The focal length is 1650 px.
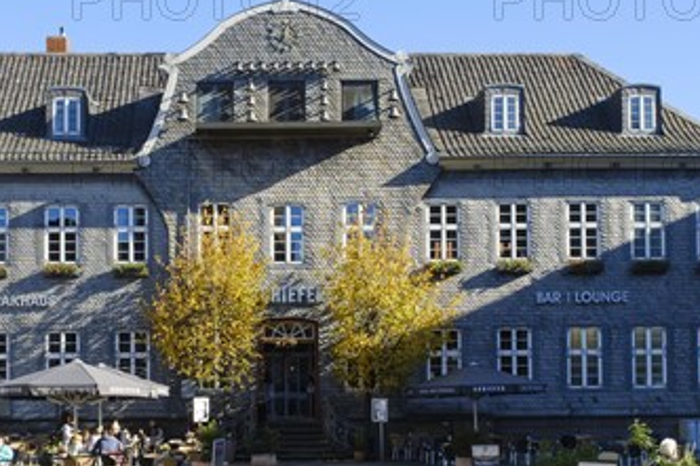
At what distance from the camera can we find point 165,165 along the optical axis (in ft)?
136

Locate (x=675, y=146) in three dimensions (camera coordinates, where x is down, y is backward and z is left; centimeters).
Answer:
(-219, -4220, -822)

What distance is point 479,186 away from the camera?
42020 mm

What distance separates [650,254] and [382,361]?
25.5 feet

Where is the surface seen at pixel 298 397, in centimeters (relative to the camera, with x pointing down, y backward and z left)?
(419, -4213, 132)

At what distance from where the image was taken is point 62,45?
47225mm

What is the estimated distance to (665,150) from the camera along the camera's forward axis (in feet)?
138

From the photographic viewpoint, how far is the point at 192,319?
40.0m

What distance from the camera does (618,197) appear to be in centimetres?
4227

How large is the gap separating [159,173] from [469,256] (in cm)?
810

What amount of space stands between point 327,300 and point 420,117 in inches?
213

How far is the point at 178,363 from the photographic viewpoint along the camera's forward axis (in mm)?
40308

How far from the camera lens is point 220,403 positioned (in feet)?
135

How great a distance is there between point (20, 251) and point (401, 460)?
10925mm

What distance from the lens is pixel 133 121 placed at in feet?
140

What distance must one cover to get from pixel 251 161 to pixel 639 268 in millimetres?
10152

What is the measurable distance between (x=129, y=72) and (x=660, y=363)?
15859 millimetres

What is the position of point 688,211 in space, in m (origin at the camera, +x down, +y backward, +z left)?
(-0.54, -42.47, -8.60)
